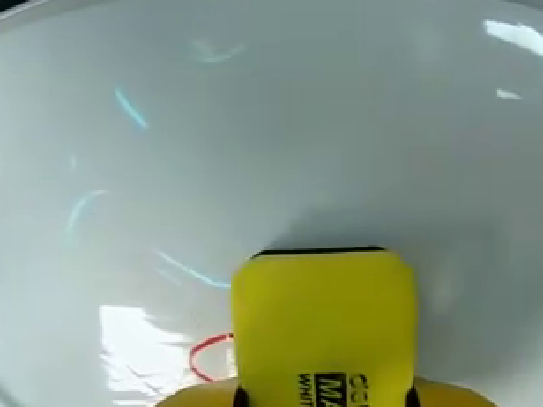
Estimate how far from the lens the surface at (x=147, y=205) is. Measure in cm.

It's 13 cm away.

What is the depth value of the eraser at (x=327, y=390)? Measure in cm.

It's about 9 cm away.

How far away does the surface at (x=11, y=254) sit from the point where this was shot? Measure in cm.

Close to 13 cm.

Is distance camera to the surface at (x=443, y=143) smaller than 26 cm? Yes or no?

yes

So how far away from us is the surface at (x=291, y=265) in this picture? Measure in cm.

9 cm or so.

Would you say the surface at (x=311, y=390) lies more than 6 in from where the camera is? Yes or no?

no

